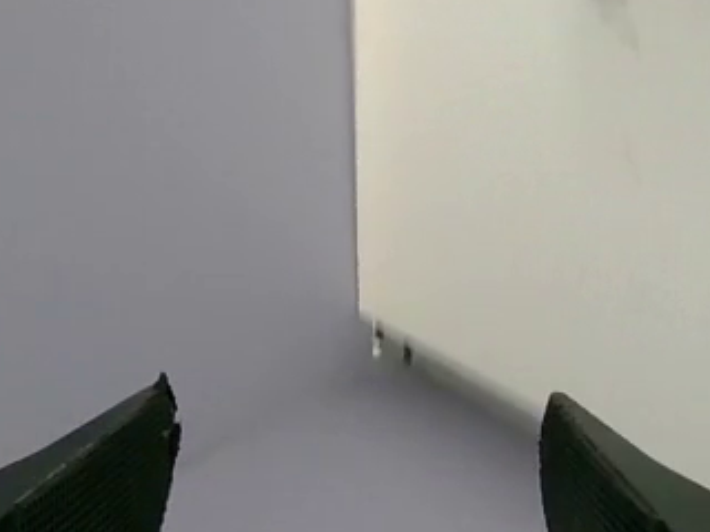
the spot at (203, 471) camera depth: 57.0 centimetres
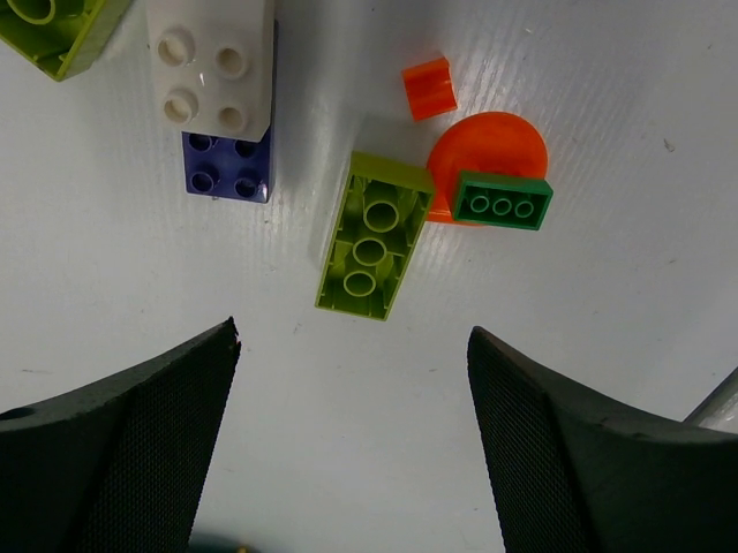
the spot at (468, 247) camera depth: 19.9 centimetres
